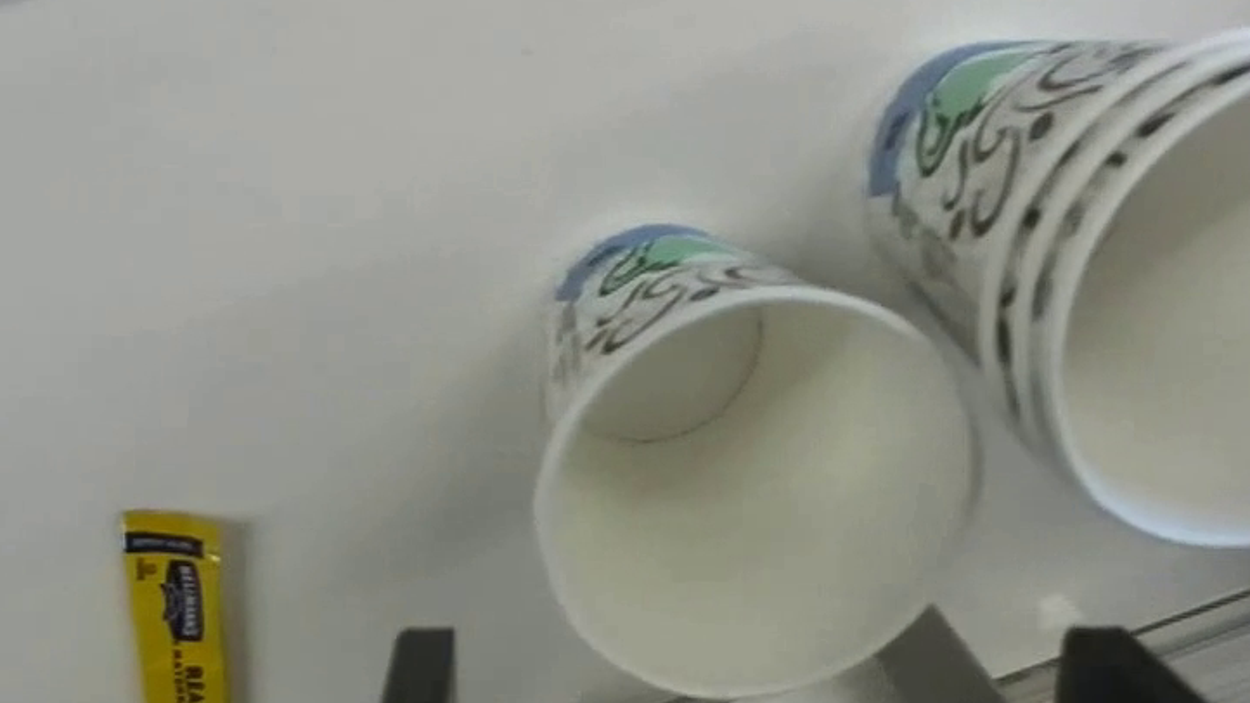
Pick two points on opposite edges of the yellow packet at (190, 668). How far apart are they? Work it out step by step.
Physical size ~ 2.7 cm
Opposite edges: (140, 673), (233, 665)
Size in pixels = sqrt((233 - 140)**2 + (673 - 665)**2) = 93 px
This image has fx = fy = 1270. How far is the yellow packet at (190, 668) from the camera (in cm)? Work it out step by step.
Depth = focal length * physical size / size in pixels = 1270 * 2.7 / 93 = 36.9 cm
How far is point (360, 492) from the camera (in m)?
0.352
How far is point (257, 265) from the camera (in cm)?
32.1
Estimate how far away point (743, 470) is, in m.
0.344
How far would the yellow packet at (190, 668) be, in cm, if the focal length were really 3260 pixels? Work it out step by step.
Depth = focal length * physical size / size in pixels = 3260 * 2.7 / 93 = 94.6 cm
